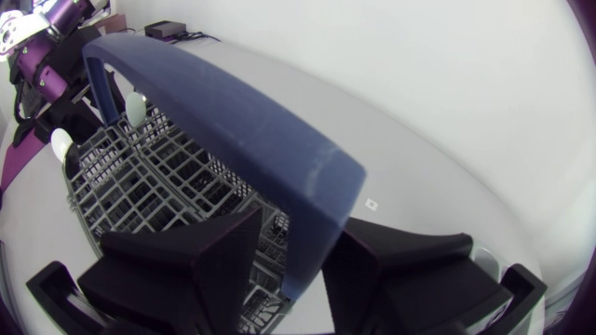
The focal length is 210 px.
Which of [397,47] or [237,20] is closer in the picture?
[397,47]

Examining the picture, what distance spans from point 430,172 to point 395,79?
0.726 ft

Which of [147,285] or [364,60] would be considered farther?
[364,60]

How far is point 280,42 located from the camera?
547mm

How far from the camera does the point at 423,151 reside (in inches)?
15.66

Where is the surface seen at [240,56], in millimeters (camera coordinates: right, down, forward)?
(-148, -305, 581)

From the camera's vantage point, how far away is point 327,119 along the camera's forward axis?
41.1 cm

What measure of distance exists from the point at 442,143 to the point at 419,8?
0.317 meters

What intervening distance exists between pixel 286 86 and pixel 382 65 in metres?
0.231

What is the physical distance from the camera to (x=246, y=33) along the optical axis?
595mm

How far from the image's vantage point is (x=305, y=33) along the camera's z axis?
1.598 ft

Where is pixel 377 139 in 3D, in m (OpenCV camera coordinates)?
(0.175, -0.035, 0.395)

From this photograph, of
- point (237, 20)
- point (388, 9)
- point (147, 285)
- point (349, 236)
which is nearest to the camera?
point (147, 285)

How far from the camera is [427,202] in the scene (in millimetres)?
303

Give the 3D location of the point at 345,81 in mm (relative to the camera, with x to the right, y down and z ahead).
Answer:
(143, -191, 500)

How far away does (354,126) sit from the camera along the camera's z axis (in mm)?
411

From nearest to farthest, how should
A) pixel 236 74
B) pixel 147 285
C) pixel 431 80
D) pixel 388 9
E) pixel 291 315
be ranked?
pixel 147 285, pixel 291 315, pixel 388 9, pixel 431 80, pixel 236 74

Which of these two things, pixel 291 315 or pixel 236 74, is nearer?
pixel 291 315

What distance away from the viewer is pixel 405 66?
386mm

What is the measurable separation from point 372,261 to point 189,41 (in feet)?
2.858

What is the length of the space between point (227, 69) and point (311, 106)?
0.254 meters

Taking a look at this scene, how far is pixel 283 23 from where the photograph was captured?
0.505 meters

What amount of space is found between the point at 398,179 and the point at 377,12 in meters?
0.351
